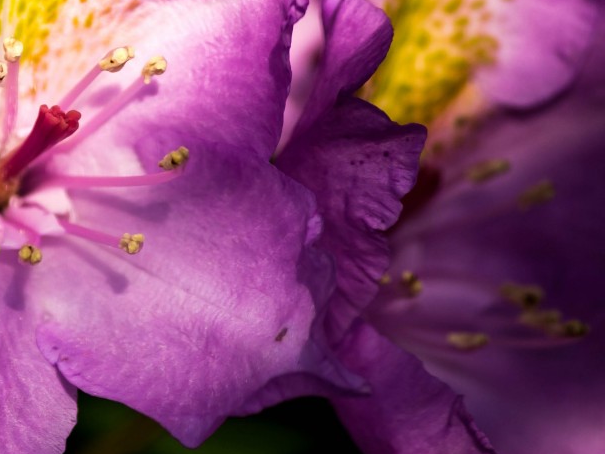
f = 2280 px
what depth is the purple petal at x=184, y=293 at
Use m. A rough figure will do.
0.19

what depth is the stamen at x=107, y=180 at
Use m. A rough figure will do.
0.20

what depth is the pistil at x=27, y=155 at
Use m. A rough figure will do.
0.20

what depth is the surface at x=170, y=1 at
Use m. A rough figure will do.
0.20

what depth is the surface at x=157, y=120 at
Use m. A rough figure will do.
0.20

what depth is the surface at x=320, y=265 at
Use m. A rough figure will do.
0.18

